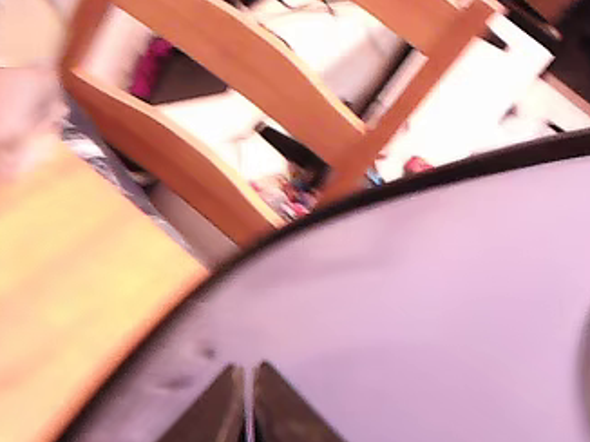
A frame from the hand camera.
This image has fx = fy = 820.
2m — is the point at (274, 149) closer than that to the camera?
Yes.
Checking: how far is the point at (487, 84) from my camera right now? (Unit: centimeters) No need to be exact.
220cm.
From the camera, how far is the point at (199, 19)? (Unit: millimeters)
872mm.
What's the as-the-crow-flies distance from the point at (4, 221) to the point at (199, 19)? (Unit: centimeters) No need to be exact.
38cm.
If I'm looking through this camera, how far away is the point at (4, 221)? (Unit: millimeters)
584mm.
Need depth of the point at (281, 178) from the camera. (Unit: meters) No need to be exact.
1.49m.
